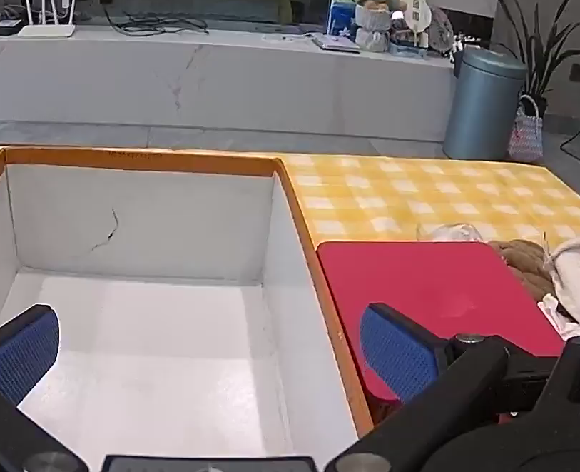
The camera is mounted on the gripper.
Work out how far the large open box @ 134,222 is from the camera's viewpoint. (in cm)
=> 38.2 cm.
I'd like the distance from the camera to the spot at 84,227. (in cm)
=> 37.9 cm.
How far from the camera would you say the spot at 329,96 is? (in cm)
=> 173.6 cm.
